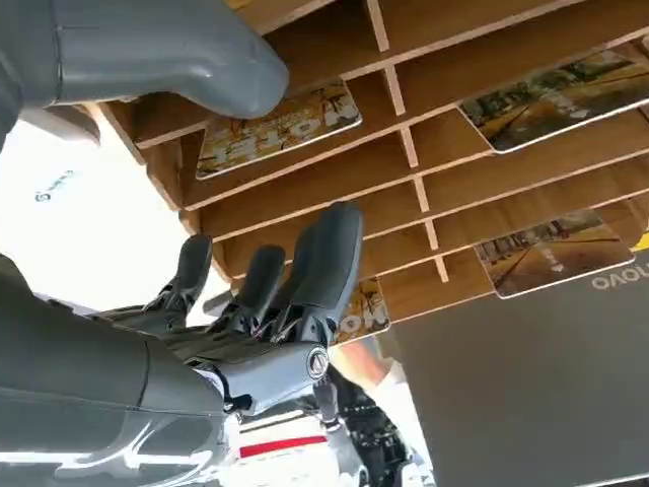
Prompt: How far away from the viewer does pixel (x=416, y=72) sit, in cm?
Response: Maybe 18.3 centimeters.

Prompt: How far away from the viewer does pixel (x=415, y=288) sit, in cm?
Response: Maybe 24.8 centimeters.

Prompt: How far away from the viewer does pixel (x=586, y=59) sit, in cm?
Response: Maybe 16.6 centimeters.

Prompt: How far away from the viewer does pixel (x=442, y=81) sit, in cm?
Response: Maybe 17.7 centimeters.

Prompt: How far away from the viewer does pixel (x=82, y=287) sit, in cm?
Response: Maybe 42.8 centimeters.

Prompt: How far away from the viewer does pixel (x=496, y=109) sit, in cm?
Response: Maybe 16.2 centimeters.

